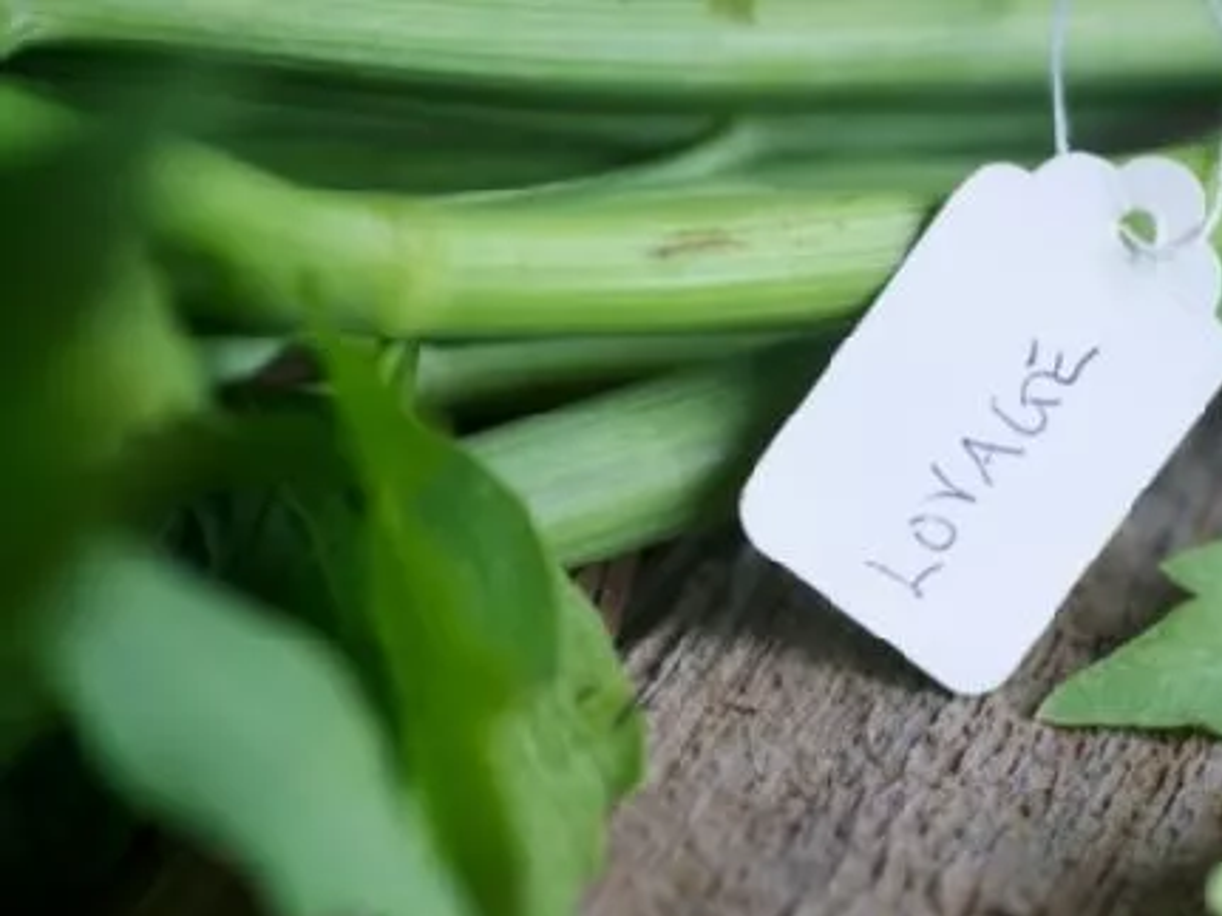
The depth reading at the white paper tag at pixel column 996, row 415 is 29.0 centimeters.
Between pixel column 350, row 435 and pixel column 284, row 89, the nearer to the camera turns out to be pixel column 350, row 435.
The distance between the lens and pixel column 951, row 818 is 28.2 centimeters.
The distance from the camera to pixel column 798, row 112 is 30.6 centimeters.
